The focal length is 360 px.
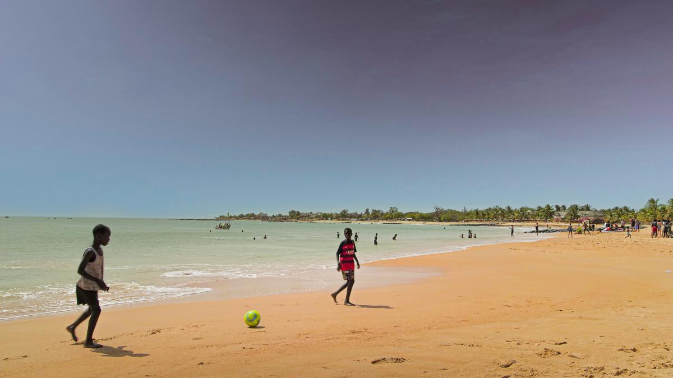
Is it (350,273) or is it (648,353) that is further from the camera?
(350,273)

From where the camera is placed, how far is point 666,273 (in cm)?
1341

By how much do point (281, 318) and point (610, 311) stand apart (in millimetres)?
6925

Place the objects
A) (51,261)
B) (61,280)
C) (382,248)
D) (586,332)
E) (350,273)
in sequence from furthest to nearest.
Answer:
(382,248) > (51,261) > (61,280) > (350,273) > (586,332)

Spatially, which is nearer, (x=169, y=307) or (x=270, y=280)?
(x=169, y=307)

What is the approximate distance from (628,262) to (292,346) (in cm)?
1907

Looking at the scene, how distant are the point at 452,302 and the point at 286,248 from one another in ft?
88.7

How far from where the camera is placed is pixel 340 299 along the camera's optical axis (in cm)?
995

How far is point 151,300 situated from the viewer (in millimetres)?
10570

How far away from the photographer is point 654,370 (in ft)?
14.0

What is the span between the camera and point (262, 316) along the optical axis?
26.2 ft

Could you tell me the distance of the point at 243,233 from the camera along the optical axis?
249ft

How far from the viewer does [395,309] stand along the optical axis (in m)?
8.47

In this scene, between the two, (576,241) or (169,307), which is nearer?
(169,307)

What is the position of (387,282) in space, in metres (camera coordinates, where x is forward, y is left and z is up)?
(13.41, -1.91, -3.50)

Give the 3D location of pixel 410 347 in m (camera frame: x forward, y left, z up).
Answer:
(5.34, -1.09, -2.36)

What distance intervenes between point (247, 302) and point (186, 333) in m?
3.37

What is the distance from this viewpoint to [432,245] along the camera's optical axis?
38.7 meters

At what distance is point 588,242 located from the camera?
35.2 m

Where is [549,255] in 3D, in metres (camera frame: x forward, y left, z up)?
(23.00, -13.60, -4.25)

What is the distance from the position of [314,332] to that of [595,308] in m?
6.35

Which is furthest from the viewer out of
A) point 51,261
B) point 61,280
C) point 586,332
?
point 51,261

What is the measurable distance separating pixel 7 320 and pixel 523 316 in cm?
1155
